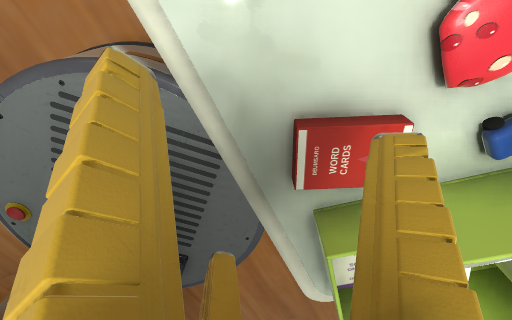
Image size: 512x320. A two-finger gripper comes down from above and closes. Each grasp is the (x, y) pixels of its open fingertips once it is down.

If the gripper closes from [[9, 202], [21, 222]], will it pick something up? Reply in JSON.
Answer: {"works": true}

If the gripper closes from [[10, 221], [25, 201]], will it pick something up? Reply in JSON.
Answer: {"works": true}

